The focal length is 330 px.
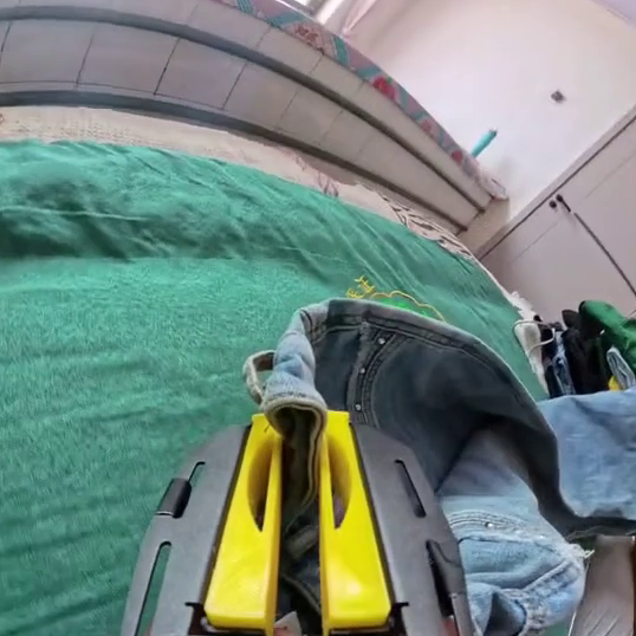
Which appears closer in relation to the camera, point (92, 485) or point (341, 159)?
point (92, 485)

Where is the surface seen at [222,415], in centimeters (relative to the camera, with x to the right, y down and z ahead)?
(-9.5, 9.3, 31.0)

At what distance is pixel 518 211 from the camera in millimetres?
3729

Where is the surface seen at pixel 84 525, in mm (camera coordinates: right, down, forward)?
(-170, 134, 167)

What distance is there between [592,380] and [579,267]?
3118 mm

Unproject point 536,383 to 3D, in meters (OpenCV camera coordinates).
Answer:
(0.854, 0.202, 1.127)

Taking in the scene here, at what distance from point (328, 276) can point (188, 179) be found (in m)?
0.336

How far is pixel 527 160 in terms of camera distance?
11.669ft

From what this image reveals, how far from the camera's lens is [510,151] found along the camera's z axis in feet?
12.115

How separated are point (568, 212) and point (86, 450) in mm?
4646

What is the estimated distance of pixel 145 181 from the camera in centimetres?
53.7

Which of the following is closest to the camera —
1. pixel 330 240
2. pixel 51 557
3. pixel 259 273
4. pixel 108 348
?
pixel 51 557

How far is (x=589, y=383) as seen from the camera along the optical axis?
1036mm

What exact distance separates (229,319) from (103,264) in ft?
0.634

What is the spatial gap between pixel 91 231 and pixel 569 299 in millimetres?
4414

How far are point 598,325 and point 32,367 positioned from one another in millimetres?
1599

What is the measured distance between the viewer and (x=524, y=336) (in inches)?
52.56

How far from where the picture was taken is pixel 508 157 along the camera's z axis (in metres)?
3.713

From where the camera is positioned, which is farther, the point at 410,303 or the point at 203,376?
the point at 410,303

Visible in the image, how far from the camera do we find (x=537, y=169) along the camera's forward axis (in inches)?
137.80

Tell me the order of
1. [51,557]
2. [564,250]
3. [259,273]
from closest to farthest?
[51,557] < [259,273] < [564,250]

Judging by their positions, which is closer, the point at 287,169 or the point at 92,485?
the point at 92,485

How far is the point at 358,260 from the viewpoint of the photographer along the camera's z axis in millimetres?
801
